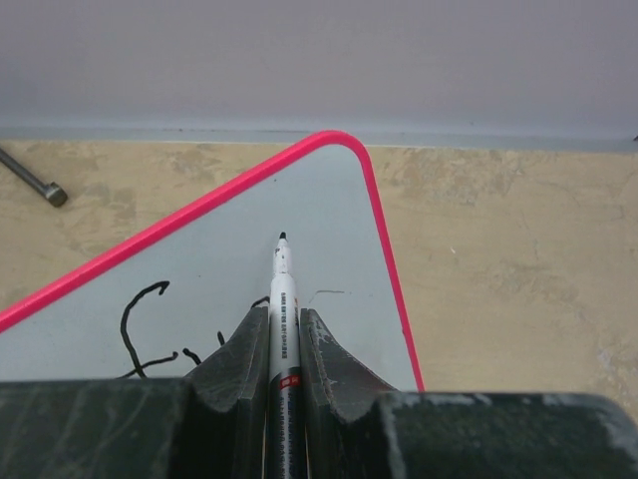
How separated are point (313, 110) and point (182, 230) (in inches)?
15.92

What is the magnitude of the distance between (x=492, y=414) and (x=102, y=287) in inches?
6.75

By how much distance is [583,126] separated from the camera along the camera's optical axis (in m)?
0.55

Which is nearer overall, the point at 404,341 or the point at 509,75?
the point at 404,341

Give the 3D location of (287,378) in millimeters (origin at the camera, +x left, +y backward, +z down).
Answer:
(8, -112, 36)

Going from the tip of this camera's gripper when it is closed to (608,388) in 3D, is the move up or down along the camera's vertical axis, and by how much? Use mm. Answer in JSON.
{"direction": "down", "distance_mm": 110}

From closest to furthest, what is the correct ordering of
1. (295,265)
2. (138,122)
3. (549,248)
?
(295,265) < (549,248) < (138,122)

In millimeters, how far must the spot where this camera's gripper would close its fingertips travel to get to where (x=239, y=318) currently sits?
75

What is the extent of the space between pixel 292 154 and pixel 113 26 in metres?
0.38

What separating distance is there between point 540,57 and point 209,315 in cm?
44.7

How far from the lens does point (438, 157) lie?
0.54 metres

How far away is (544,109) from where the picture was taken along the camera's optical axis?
0.53m

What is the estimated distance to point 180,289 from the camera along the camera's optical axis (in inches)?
7.51

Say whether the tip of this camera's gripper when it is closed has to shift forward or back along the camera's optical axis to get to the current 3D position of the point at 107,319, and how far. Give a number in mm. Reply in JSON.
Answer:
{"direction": "forward", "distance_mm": 30}

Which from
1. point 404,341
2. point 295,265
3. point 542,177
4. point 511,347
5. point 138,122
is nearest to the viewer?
point 295,265

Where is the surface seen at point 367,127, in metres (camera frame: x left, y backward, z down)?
(-0.061, -0.564, -0.144)

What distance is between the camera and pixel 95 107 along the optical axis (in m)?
0.56

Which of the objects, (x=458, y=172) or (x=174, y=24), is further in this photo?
(x=458, y=172)

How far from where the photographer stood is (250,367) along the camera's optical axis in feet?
0.29

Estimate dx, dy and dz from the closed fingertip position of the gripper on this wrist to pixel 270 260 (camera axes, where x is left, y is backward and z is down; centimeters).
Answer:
(1.3, -6.3, -1.8)

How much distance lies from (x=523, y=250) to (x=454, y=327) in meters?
0.12

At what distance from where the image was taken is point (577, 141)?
558 mm

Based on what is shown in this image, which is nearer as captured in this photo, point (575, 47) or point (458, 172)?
point (575, 47)

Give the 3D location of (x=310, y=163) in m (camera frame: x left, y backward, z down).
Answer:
(0.004, -0.200, -0.035)

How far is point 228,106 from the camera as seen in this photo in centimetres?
54.7

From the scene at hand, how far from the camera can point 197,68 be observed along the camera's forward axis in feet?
1.63

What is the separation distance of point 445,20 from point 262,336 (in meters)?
0.42
